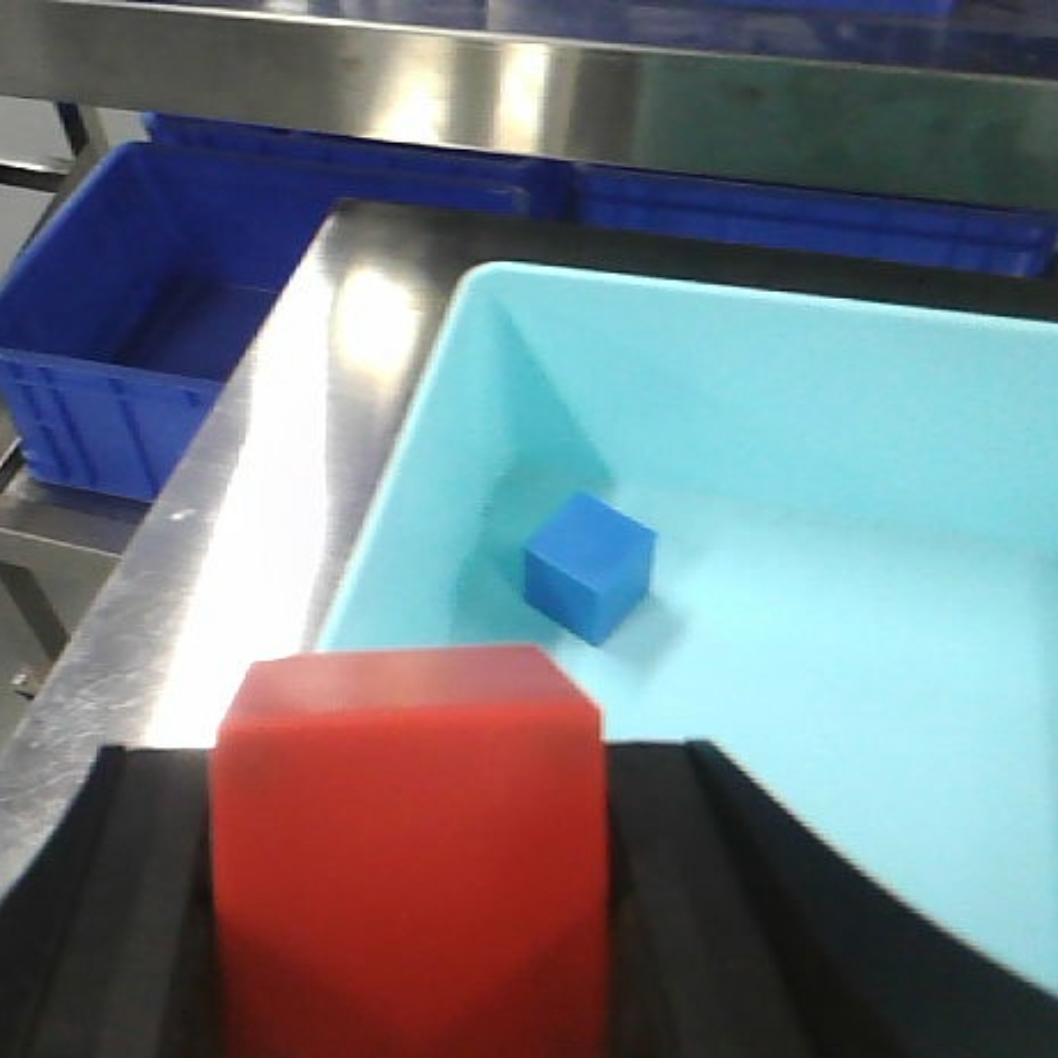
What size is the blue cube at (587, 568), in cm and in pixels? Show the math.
Physical span ≈ 4.6 cm
Endpoints: (553, 620), (623, 515)
Span in the image = √((623 - 553)² + (620 - 515)²) = 126 px
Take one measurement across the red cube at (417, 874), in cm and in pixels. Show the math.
Physical span ≈ 3.4 cm
Endpoints: (214, 880), (609, 869)
Span in the image = √((609 - 214)² + (880 - 869)²) = 395 px
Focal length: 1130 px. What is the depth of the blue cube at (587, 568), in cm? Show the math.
Distance = focal length · physical span / span in the image = 1130 · 4.6 / 126 = 41.3 cm
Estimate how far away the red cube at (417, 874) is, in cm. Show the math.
Distance = focal length · physical span / span in the image = 1130 · 3.4 / 395 = 9.7 cm
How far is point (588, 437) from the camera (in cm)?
44.7
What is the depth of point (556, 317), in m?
0.410
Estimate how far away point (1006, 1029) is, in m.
0.069
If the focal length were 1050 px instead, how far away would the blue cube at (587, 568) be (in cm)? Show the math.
Distance = focal length · physical span / span in the image = 1050 · 4.6 / 126 = 38.3 cm
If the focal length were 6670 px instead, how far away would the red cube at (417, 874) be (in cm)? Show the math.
Distance = focal length · physical span / span in the image = 6670 · 3.4 / 395 = 57.4 cm
